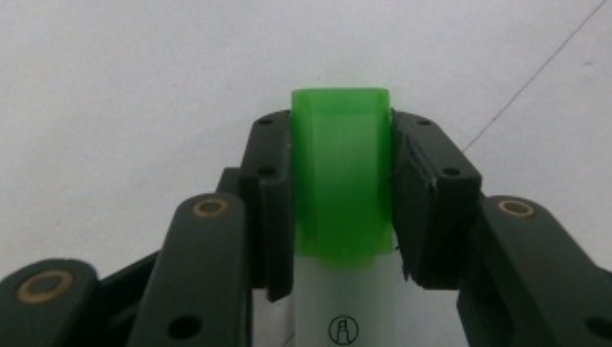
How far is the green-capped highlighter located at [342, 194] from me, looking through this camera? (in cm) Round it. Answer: About 9cm.
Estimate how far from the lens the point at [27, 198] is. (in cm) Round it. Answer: About 11cm.
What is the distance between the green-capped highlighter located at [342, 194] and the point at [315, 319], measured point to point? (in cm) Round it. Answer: About 3cm.
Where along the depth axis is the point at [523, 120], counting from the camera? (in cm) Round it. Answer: About 11cm.
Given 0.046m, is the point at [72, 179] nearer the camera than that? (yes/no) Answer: No.
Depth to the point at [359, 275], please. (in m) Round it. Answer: About 0.09m.
